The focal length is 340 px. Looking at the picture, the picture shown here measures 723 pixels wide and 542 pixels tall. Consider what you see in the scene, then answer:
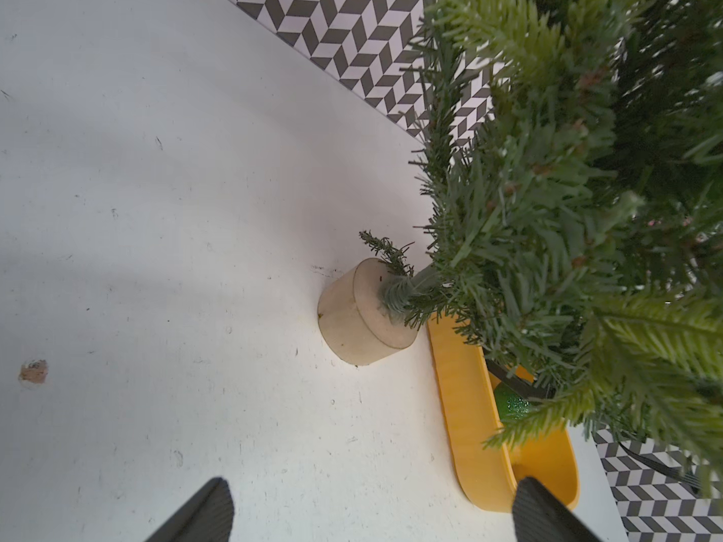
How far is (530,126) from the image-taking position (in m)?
0.122

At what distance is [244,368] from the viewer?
8.93 inches

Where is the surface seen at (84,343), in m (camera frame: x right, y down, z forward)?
(-0.147, 0.037, 0.172)

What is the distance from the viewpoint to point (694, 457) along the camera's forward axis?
0.107 m

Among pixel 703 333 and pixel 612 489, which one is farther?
pixel 612 489

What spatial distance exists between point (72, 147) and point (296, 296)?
0.174 meters

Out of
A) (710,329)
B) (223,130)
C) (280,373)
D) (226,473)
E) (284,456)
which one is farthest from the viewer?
(223,130)

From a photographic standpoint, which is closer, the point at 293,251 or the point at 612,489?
the point at 293,251

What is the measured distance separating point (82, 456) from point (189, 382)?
0.058 m

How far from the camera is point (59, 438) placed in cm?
15.1

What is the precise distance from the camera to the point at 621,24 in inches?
4.63

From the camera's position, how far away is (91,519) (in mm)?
146

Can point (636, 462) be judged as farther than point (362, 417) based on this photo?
Yes

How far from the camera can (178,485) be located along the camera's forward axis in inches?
6.84

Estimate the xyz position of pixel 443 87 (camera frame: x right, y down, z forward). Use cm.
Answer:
(3.5, -7.2, 15.0)

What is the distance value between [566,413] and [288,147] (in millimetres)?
331

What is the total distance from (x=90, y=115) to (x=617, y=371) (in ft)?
1.061

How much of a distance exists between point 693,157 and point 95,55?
0.346 meters

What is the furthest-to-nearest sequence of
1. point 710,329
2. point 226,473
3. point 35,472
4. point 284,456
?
point 284,456, point 226,473, point 35,472, point 710,329

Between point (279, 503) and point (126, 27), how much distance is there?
358mm

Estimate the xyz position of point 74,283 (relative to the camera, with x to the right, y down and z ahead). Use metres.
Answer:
(-0.158, 0.007, 0.180)

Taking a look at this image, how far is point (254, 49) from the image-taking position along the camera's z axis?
1.288 ft

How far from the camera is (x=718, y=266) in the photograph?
4.43 inches
